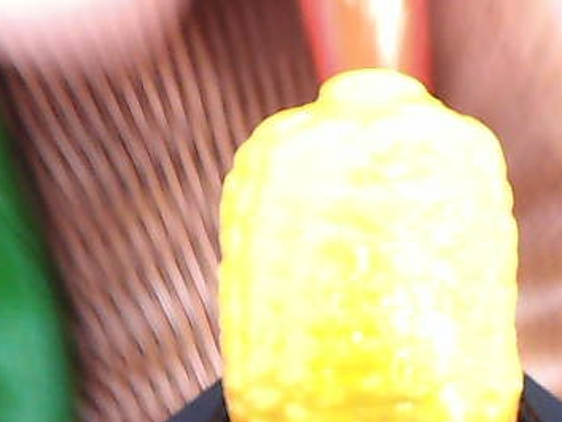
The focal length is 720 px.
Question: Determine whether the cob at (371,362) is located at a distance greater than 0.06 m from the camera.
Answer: Yep

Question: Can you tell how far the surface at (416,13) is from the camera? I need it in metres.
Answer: 0.172 m

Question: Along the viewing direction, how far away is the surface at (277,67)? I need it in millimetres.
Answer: 209 mm

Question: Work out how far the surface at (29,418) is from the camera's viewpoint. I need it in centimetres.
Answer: 18.3 cm

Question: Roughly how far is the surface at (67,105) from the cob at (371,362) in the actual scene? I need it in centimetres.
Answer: 14.8 cm

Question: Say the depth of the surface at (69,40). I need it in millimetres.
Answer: 201 mm

